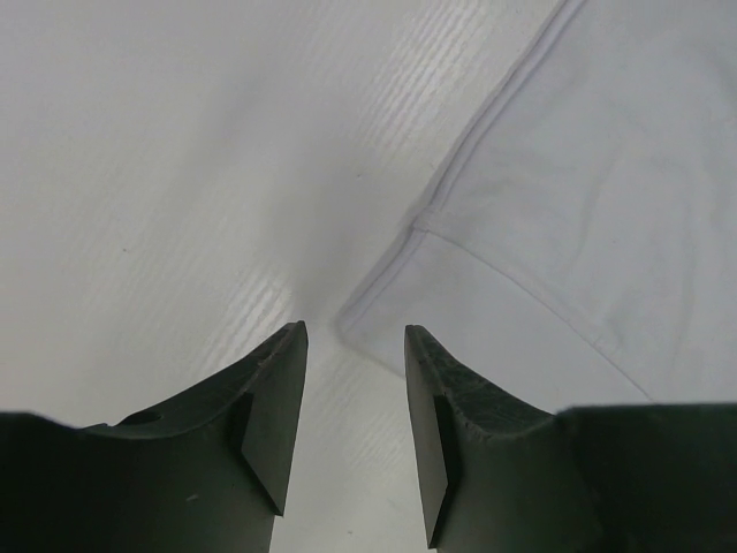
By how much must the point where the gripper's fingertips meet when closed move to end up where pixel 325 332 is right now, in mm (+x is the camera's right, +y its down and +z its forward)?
(-17, 8, 68)

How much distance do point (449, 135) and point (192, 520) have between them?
0.602 ft

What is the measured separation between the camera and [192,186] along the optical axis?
202 millimetres

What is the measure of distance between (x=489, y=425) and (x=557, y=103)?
184mm

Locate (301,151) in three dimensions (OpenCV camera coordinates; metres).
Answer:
(-0.032, -0.059, 0.202)

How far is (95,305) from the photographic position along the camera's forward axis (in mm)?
209

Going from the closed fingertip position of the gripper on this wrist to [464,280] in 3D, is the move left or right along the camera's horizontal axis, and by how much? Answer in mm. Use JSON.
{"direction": "right", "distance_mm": 51}

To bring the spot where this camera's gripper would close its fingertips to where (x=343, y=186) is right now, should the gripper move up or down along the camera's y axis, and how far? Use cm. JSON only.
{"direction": "up", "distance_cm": 6.0}

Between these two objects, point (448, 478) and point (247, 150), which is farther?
point (247, 150)

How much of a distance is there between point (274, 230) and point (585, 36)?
16.5 centimetres

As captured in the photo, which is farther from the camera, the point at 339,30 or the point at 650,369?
the point at 650,369

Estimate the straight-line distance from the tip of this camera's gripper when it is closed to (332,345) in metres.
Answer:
0.07

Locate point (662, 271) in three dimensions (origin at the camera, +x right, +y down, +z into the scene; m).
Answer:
(0.144, -0.006, 0.221)

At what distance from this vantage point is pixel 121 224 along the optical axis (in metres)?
0.20

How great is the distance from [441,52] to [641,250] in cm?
13.5

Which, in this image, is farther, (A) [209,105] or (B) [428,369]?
(A) [209,105]

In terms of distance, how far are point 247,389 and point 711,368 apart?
0.814 ft

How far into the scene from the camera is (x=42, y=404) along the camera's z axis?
0.707ft

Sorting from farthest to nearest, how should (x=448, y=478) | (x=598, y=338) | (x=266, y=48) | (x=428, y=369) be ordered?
1. (x=598, y=338)
2. (x=266, y=48)
3. (x=428, y=369)
4. (x=448, y=478)

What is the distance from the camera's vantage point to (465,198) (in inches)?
8.27

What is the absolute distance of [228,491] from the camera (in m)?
0.07

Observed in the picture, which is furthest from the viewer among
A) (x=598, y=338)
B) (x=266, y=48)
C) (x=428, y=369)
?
(x=598, y=338)

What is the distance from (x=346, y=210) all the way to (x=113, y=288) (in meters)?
0.11

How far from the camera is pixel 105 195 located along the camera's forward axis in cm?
20.0

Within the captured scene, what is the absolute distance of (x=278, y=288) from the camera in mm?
213

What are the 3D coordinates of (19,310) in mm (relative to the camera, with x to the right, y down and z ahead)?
(-164, 13, 207)

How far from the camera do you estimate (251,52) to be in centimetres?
19.3
